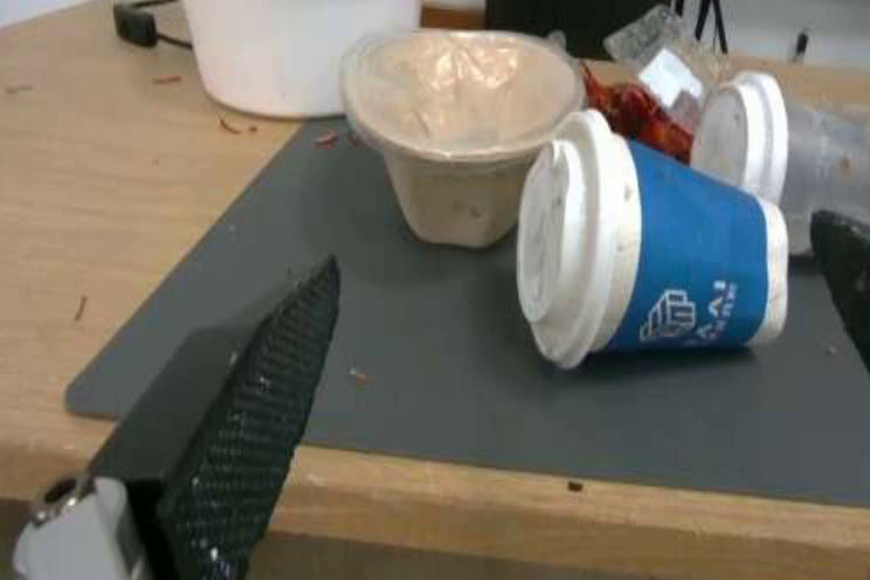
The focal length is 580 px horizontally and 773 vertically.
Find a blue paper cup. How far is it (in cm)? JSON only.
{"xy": [642, 256], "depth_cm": 23.6}
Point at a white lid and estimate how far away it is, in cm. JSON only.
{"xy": [740, 145], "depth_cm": 32.8}
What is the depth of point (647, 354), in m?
0.286
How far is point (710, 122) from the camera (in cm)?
36.9
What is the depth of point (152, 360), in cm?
25.4
